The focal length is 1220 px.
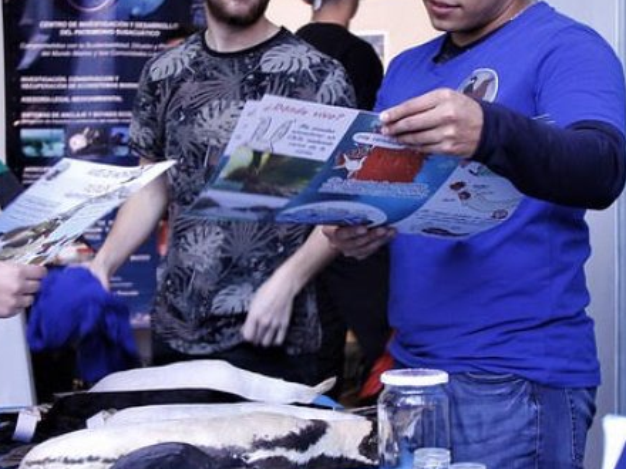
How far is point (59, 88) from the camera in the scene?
5.47 m

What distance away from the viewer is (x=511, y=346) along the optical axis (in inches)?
74.7

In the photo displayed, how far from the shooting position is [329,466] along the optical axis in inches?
70.6

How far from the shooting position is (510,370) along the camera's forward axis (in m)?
1.89

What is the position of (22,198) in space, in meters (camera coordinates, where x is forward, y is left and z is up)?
(1.91, 0.45, 0.06)

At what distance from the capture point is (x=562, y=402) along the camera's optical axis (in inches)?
75.2

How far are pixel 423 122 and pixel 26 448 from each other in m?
0.88

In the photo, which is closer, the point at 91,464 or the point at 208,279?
the point at 91,464

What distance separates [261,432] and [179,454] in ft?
0.42

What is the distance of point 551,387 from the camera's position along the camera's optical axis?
1905 millimetres

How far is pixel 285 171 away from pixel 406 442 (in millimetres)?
397

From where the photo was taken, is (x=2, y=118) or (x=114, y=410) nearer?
(x=114, y=410)

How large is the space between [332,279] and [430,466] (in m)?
2.73

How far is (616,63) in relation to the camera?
186 centimetres

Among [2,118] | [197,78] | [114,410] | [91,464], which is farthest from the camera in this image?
[2,118]

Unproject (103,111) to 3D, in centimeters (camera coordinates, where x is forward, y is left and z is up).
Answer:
(553, 95, 56)

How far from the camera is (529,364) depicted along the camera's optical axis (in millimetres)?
1887

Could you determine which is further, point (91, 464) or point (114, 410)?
point (114, 410)

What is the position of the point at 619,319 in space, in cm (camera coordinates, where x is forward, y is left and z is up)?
(286, -71, -20)

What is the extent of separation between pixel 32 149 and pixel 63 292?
3.26 m

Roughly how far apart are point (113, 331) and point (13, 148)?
3.28 m

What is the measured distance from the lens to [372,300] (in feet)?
13.8

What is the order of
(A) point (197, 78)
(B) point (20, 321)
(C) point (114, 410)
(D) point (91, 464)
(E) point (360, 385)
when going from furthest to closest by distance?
(E) point (360, 385)
(B) point (20, 321)
(A) point (197, 78)
(C) point (114, 410)
(D) point (91, 464)
